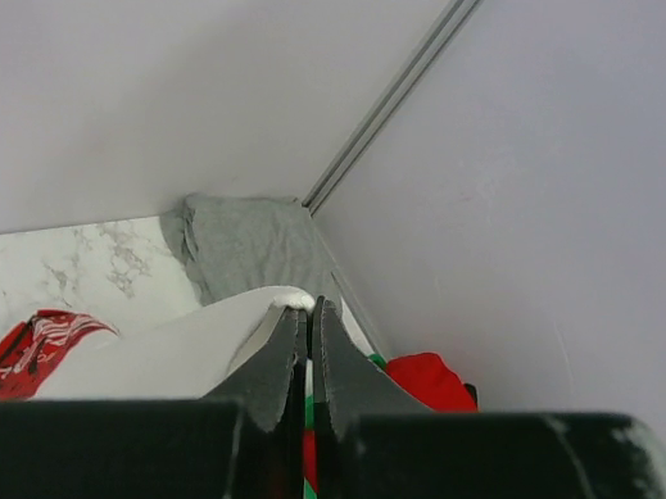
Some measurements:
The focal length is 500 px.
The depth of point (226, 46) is 23.6in.
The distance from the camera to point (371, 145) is 36.2in.
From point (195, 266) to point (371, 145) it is 15.2in.
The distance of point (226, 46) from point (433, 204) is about 16.4in.
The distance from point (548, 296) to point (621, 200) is 6.5in.
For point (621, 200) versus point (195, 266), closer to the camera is point (621, 200).
